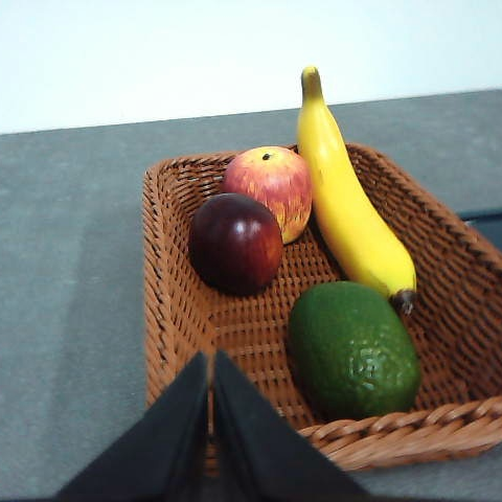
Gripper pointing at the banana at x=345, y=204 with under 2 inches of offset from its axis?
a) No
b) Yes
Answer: a) No
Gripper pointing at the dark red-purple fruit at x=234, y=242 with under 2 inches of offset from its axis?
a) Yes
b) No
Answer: a) Yes
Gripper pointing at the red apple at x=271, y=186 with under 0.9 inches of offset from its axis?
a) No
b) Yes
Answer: a) No
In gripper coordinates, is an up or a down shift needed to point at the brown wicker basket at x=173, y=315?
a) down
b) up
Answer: a) down
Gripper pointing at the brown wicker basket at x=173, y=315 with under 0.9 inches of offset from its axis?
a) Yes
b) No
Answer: b) No
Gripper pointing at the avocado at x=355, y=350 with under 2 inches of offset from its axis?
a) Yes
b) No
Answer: b) No
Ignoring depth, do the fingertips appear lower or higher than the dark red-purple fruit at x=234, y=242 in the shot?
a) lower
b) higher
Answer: a) lower
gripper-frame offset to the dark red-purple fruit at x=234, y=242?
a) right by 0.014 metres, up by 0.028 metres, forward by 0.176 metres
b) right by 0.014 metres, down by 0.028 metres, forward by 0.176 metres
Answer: b) right by 0.014 metres, down by 0.028 metres, forward by 0.176 metres
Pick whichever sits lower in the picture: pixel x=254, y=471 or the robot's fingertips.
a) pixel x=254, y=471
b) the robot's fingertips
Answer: a) pixel x=254, y=471
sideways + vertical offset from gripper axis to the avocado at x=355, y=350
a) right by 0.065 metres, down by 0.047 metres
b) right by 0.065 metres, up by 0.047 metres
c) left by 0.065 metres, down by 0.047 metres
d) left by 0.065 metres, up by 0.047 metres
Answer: a) right by 0.065 metres, down by 0.047 metres
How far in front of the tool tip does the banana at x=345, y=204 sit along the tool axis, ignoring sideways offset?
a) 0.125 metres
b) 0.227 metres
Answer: b) 0.227 metres
